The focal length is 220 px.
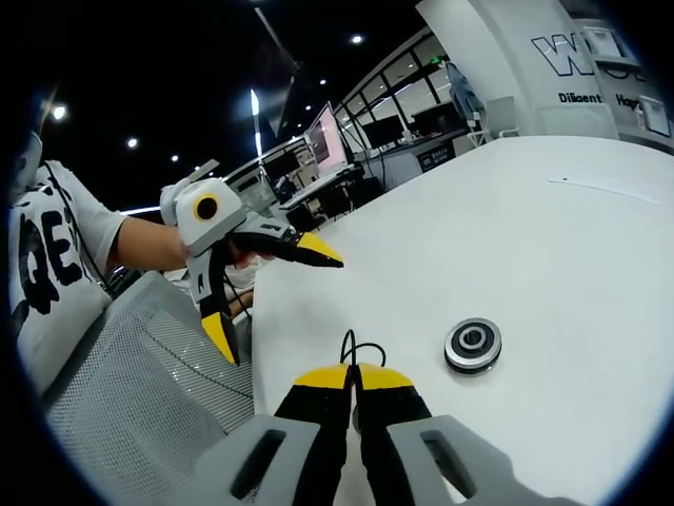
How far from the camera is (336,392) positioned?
2.91 inches

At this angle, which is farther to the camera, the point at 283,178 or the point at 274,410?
the point at 283,178

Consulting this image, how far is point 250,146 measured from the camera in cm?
387.0

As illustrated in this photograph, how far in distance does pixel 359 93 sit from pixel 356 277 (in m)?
4.619

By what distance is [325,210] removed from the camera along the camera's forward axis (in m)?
3.176

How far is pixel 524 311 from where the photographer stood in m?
0.136

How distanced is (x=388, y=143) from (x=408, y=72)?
1762mm

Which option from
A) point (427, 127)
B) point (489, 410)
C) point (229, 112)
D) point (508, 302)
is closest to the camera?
point (489, 410)

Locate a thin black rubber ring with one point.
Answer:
(354, 344)

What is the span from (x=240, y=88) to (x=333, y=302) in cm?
352.9

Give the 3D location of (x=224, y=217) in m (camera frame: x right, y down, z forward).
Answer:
(-0.127, -0.044, 0.206)

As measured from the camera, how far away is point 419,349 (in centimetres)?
16.6

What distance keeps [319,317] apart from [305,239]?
108 mm

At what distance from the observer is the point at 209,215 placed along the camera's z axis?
0.625 feet

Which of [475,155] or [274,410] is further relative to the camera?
[475,155]

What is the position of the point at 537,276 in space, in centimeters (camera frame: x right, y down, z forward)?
(18.0, 1.6, 15.3)

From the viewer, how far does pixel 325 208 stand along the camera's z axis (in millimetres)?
3171

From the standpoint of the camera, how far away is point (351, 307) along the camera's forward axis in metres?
0.260
